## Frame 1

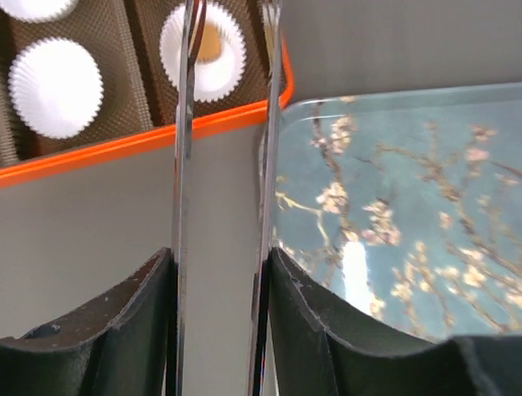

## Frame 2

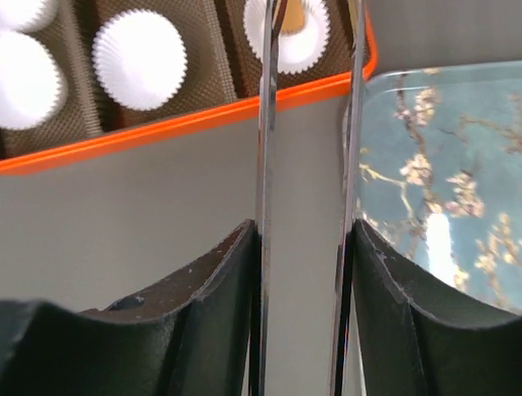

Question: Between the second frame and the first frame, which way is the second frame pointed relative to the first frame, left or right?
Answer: left

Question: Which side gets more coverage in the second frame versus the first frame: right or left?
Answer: left

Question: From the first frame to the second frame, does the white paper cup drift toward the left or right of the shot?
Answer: right

